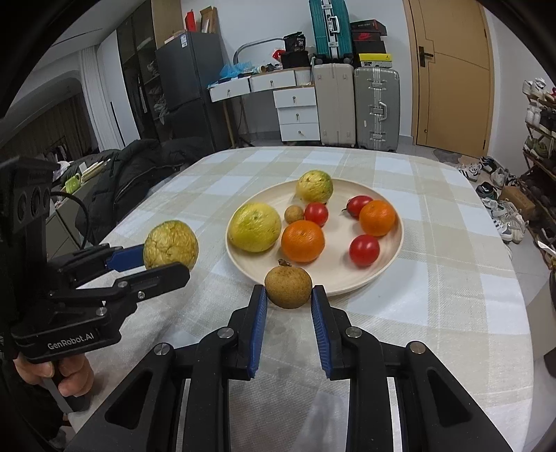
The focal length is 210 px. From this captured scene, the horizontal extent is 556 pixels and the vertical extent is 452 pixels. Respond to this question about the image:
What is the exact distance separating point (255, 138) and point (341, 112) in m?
1.104

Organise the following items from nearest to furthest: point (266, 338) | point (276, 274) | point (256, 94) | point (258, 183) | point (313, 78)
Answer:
1. point (276, 274)
2. point (266, 338)
3. point (258, 183)
4. point (313, 78)
5. point (256, 94)

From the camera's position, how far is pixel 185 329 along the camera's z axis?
17.6 centimetres

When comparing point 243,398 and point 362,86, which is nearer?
point 243,398

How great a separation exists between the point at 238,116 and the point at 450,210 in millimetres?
2377

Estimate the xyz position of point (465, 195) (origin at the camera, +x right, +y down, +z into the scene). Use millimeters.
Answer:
(316, -81, 276)

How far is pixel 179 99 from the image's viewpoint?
1.643 meters

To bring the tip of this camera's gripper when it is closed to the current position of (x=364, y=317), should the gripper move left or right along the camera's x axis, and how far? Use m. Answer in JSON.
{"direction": "right", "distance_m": 0.064}

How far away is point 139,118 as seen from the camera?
1970mm

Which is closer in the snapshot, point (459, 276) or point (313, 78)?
point (459, 276)

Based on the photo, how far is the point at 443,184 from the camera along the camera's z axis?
0.308 m

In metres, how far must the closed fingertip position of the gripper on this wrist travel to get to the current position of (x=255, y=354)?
0.056

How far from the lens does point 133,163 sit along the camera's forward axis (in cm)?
61.3

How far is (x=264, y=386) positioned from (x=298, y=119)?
1818mm

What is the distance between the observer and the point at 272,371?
0.466 feet

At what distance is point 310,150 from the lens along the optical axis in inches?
18.75

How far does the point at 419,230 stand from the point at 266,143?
2.081m

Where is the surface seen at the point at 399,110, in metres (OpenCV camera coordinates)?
(0.824, -0.972, 1.205)

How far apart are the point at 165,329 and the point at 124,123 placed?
340.5cm

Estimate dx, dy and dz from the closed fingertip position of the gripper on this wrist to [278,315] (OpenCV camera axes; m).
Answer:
(-0.010, 0.029, 0.051)

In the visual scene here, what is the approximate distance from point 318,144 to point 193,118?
4.262ft

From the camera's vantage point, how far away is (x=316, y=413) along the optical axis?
113mm

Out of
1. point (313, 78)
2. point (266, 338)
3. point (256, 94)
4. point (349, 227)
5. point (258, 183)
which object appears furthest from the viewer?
point (256, 94)

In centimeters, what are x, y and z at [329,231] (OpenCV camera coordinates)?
(4.8, -1.1, 24.8)

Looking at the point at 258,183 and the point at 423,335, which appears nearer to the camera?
the point at 423,335

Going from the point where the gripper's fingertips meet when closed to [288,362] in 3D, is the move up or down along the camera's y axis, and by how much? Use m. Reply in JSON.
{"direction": "down", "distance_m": 0.058}

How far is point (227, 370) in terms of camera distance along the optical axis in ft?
0.216
